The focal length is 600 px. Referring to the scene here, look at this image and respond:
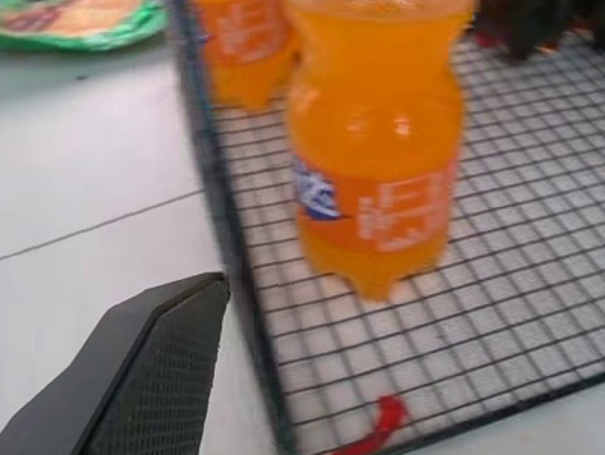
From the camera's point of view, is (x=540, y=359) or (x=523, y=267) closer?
(x=540, y=359)

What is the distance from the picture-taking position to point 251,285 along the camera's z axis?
12.8 centimetres

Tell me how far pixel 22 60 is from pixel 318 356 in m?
0.266

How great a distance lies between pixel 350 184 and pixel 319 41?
0.157 feet

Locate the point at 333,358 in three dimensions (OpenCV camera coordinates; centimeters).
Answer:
(1.2, 4.8, 22.0)

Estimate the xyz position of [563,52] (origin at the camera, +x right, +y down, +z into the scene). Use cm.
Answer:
(16.2, -11.0, 35.9)

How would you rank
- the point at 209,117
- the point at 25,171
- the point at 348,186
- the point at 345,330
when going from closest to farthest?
the point at 209,117, the point at 348,186, the point at 345,330, the point at 25,171

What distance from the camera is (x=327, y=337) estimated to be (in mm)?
227

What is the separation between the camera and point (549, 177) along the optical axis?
27.9cm

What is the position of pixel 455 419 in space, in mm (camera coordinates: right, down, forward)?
(51, 64, 197)

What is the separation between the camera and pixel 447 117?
191 millimetres

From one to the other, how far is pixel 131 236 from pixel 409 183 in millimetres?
128

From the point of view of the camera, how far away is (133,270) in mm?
252

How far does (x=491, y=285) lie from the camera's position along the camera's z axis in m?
0.236

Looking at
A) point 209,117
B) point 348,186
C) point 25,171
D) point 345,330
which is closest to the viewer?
point 209,117

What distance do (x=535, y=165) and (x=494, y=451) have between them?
153 mm

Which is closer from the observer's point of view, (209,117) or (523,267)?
(209,117)

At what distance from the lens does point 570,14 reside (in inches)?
12.95

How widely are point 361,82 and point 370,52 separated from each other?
0.011 meters

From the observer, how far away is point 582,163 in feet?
0.932

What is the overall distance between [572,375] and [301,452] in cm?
9.8

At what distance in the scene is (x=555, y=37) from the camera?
33.6 centimetres

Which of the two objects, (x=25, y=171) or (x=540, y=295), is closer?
(x=540, y=295)
